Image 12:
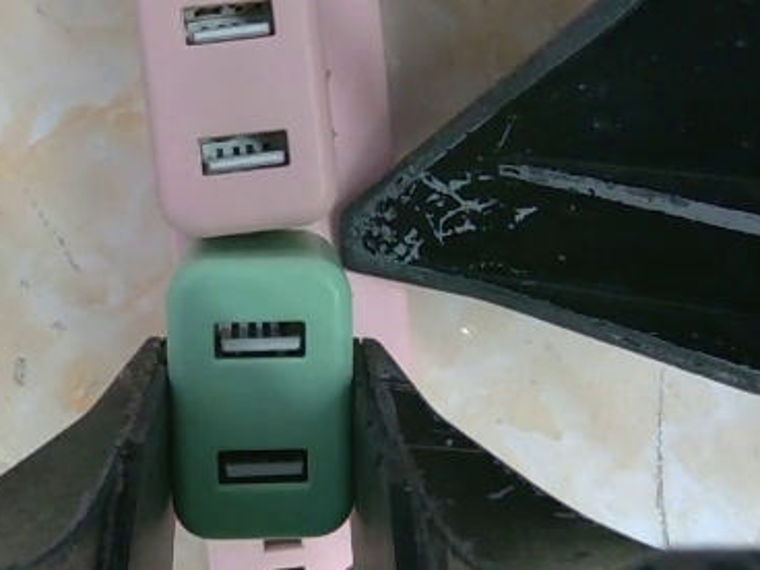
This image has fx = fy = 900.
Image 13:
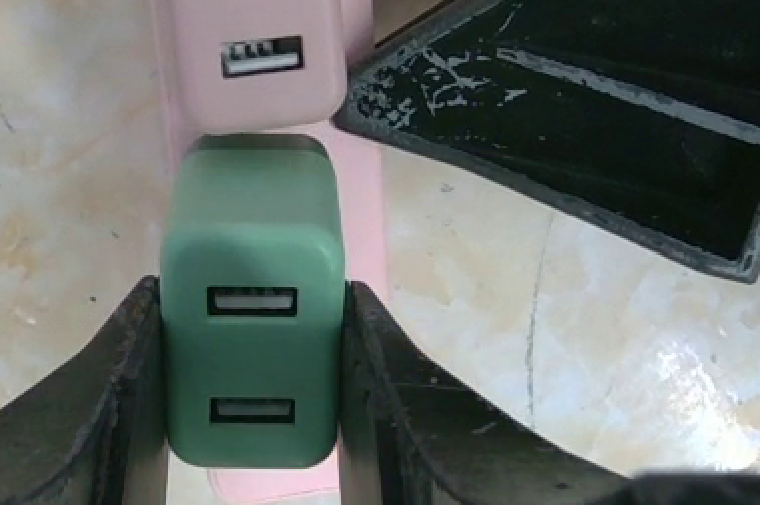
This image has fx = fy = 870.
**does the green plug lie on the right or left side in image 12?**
Left

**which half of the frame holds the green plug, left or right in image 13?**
Left

